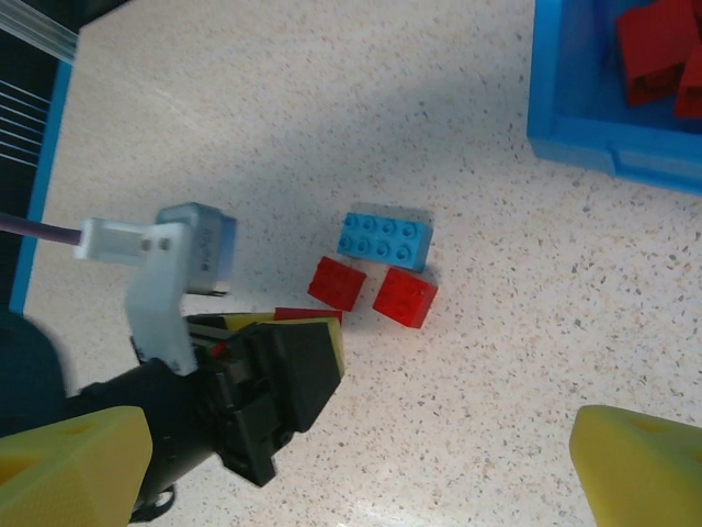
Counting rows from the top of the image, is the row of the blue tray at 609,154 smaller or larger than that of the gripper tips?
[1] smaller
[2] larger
[1]
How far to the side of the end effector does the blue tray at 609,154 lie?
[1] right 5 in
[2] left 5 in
[1]
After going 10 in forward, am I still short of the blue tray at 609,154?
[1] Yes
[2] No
[2]
